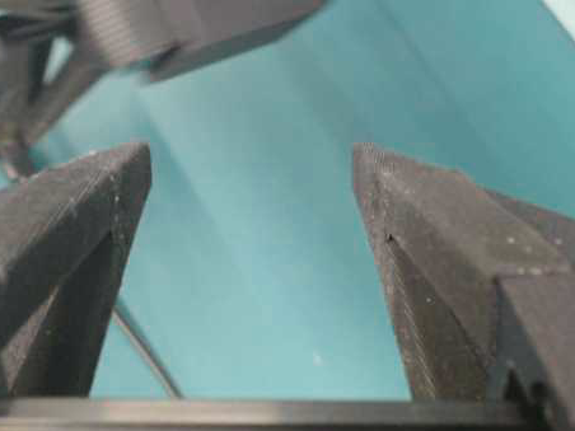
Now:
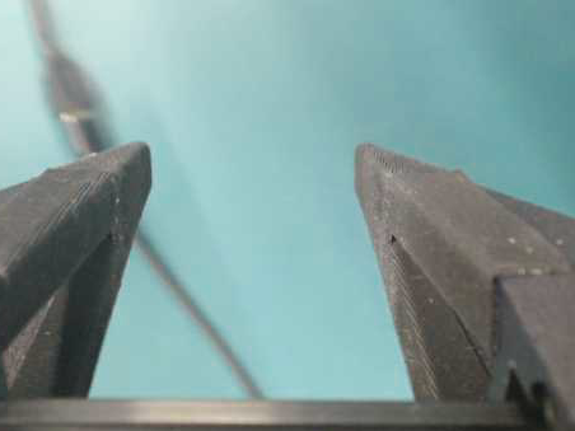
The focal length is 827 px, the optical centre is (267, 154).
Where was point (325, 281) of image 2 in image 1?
[211, 288]
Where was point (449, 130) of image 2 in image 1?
[313, 135]
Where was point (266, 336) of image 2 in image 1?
[159, 347]
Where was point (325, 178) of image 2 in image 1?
[202, 189]
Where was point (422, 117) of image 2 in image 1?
[288, 124]
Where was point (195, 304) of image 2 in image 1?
hidden
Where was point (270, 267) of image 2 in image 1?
[157, 280]
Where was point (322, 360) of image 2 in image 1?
[215, 364]
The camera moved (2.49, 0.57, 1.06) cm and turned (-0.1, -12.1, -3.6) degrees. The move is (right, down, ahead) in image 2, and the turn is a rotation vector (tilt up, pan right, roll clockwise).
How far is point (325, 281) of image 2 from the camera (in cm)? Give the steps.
Same point in image 1: (211, 288)
Lens distortion: small
Corrected for the turn = (211, 288) rotated by (0.1, 12.1, 3.6) degrees = (378, 289)
Shift in x = 378 - 325 = 53 px
Pixels from centre = 378 - 267 = 111 px
Depth = (focal length × move right - pixels from centre × move ahead) / shift = (827 × 2.49 - 111 × 1.06) / 53 = (2059.23 - 117.66) / 53 = 1941.57 / 53 = 36.6 cm
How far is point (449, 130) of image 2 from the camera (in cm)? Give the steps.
Same point in image 1: (313, 135)
Lens distortion: small
Corrected for the turn = (313, 135) rotated by (0.1, 12.1, 3.6) degrees = (494, 142)
Shift in x = 494 - 449 = 45 px
Pixels from centre = 494 - 267 = 227 px
Depth = (focal length × move right - pixels from centre × move ahead) / shift = (827 × 2.49 - 227 × 1.06) / 45 = (2059.23 - 240.62) / 45 = 1818.61 / 45 = 40.4 cm
